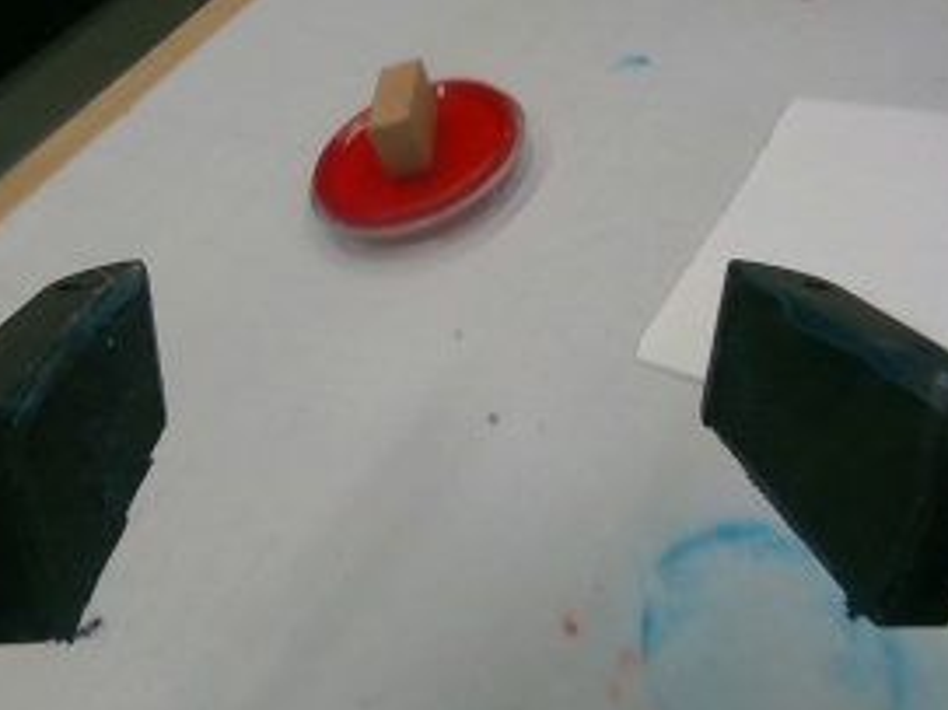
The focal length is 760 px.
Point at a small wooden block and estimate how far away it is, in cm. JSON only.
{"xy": [404, 106], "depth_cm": 24.2}
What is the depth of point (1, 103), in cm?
155.2
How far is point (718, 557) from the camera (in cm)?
15.9
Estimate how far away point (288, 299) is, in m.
0.264
